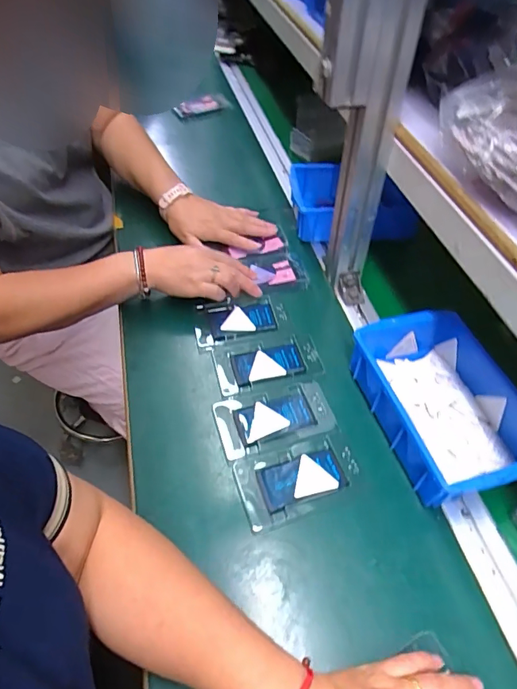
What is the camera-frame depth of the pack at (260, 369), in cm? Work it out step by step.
Opposite edges: (215, 372), (315, 348)
True size parallel to the image plane ≈ 12.8 cm
Apparent size = √((315 − 215)² + (372 − 348)²) = 103 px
Focal length ≈ 450 px
Depth = focal length × true size / apparent size = 450 × 12.8 / 103 = 55.9 cm
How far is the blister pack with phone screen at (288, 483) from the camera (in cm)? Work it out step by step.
Opposite edges: (240, 500), (356, 462)
True size parallel to the image plane ≈ 12.6 cm
Apparent size = √((356 − 240)² + (500 − 462)²) = 122 px
Depth = focal length × true size / apparent size = 450 × 12.6 / 122 = 46.5 cm
